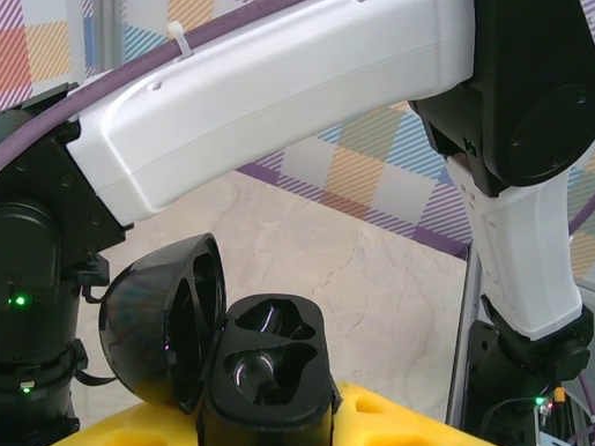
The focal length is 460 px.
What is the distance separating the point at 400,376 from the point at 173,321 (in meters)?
0.463

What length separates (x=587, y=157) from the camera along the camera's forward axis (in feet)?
2.162

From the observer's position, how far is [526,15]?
0.190 meters

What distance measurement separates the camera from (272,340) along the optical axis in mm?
80

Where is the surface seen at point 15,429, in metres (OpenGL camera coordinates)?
(-0.160, -0.117, -0.240)

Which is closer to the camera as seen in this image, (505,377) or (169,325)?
(169,325)

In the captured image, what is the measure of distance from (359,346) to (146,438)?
0.472 metres

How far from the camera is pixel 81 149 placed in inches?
6.98

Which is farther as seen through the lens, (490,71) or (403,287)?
(403,287)

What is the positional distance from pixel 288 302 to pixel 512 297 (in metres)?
0.320

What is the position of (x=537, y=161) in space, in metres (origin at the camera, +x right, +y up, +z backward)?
(0.122, 0.031, -0.240)

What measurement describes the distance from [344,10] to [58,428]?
0.277 meters

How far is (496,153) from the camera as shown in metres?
0.230

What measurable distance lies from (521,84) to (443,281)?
48.0 centimetres

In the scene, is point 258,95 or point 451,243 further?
point 451,243

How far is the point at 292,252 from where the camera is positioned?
63.4 cm

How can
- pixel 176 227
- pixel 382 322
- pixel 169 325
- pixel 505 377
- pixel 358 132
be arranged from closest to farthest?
pixel 169 325
pixel 505 377
pixel 382 322
pixel 176 227
pixel 358 132

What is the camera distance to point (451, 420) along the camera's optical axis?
0.459 m

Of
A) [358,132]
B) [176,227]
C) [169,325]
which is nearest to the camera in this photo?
[169,325]

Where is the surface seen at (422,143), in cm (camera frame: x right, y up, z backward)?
(19.6, 12.4, -73.7)

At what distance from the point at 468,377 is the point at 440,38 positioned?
0.414 m

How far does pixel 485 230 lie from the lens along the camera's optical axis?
31.8 cm

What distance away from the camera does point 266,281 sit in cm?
57.1
